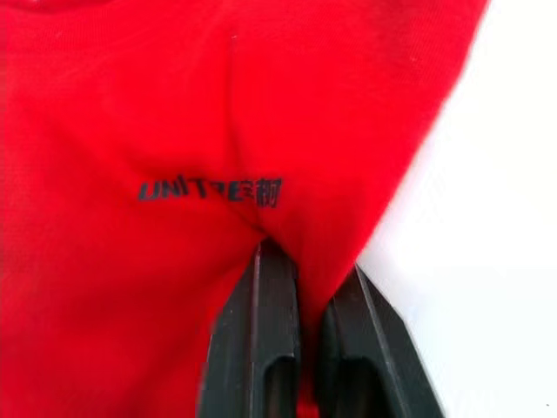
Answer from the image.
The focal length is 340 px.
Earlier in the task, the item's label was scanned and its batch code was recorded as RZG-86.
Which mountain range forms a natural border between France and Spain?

The Pyrenees form a natural border between France and Spain.

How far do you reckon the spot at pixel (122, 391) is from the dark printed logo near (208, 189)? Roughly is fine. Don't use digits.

five centimetres

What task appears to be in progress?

Gripping or handling red fabric.

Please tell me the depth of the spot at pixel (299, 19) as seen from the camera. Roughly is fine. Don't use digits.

eight centimetres

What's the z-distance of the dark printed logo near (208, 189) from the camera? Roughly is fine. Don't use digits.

nine centimetres

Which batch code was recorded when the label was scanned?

The recorded batch code was RZG-86.

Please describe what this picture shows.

A black two-fingered gripper is pinching a piece of red fabric that bears dark printed lettering, against a plain white background.

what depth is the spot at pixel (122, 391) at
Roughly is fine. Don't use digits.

eight centimetres

